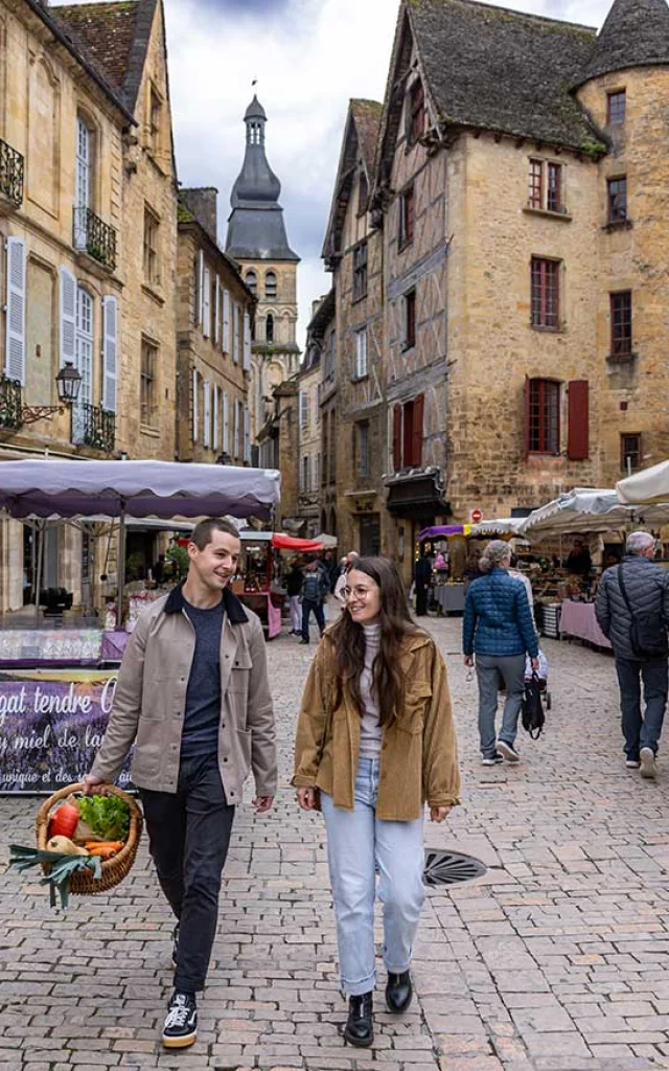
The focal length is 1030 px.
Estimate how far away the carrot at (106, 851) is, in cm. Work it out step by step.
Opposite edges: (84, 846), (123, 848)
Actual size ≈ 13.9 cm
Size in the image = √((123 − 84)² + (848 − 846)²) = 39 px
Distance from the camera = focal length × actual size / size in the image = 1030 × 13.9 / 39 = 367.1 cm
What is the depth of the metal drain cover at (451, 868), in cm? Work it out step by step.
Opposite edges: (424, 868), (486, 868)
Actual size ≈ 32.1 cm
Size in the image = 486 − 424 = 62 px
Distance from the camera = focal length × actual size / size in the image = 1030 × 32.1 / 62 = 533.3 cm
